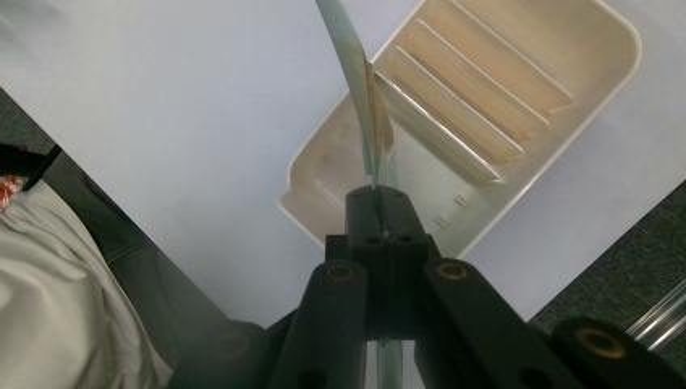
Question: Quick one: depth of the tray seen at (516, 65)?
Answer: The distance from the camera to the tray seen at (516, 65) comes out to 26.8 centimetres.

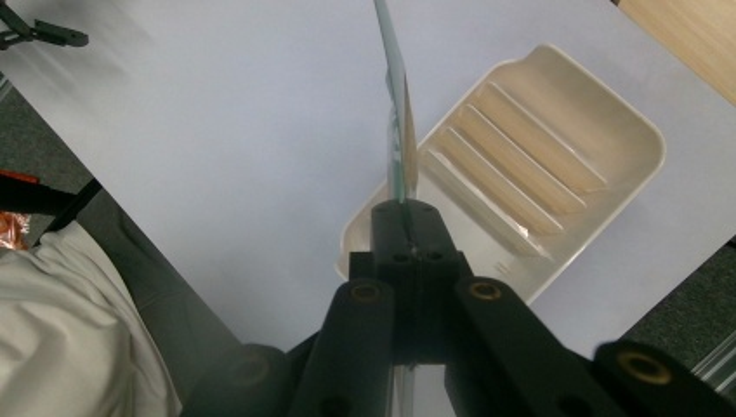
Question: Quick one: depth of the tray seen at (521, 164)?
Answer: The distance from the camera to the tray seen at (521, 164) comes out to 31.9 centimetres.

